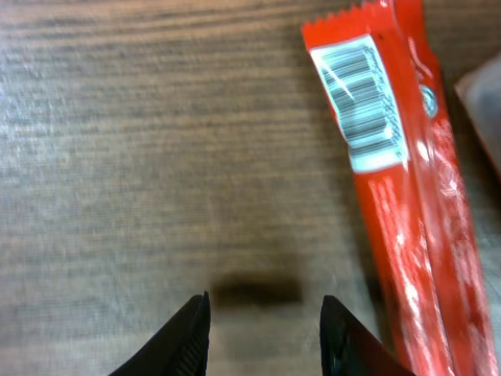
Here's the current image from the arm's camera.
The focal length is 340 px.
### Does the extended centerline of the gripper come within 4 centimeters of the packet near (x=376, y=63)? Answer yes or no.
no

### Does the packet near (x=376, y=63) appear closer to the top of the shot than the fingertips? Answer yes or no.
yes

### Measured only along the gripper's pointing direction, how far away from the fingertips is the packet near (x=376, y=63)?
1.5 centimeters

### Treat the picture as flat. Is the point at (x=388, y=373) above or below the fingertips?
below

